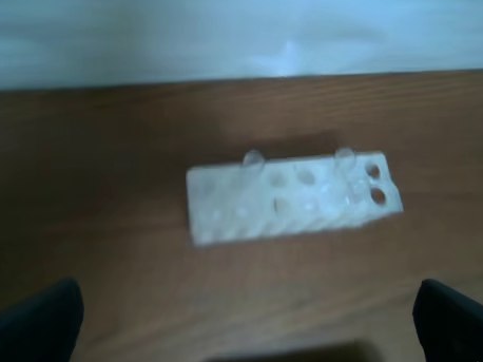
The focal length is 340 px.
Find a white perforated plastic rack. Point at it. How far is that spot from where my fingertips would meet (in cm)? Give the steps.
Where the fingertips would meet: at (246, 300), depth ≈ 9.6 cm
White perforated plastic rack: at (258, 198), depth ≈ 28.3 cm
Ahead = object depth - fingertip depth = 28.3 - 9.6 = 18.7 cm
Right of the fingertips ≈ 1.1 cm
Down from the fingertips ≈ -1.5 cm
Straight-line distance = √(ahead² + right² + down²) = √(18.7² + 1.1² + (-1.5)²) = 18.8 cm
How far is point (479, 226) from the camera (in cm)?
39.2
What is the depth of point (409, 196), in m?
0.395
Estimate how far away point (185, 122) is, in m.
0.394
